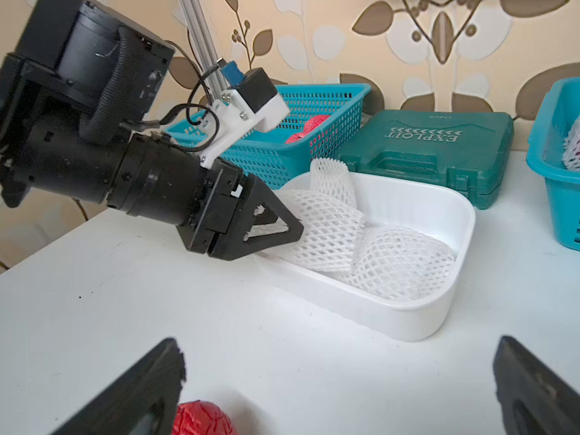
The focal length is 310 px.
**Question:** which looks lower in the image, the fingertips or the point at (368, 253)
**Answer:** the fingertips

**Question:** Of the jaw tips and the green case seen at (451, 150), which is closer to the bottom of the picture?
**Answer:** the jaw tips

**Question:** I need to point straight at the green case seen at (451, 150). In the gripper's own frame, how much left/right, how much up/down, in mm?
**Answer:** 164 millimeters right, 76 millimeters down

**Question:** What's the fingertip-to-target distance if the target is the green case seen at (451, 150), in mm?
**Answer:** 395 millimeters

